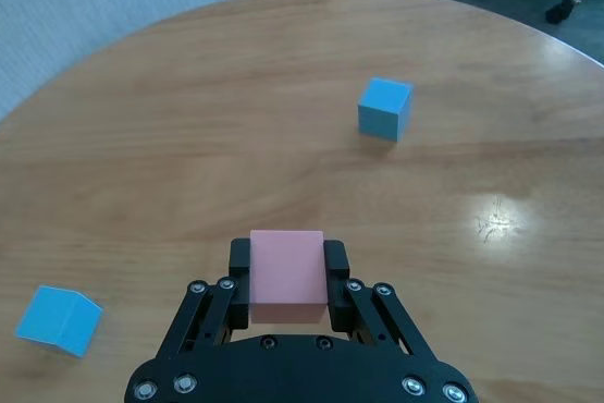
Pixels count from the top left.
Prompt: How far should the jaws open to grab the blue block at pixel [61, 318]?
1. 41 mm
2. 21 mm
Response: 1

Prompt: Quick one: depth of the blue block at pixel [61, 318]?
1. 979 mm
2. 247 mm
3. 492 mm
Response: 2

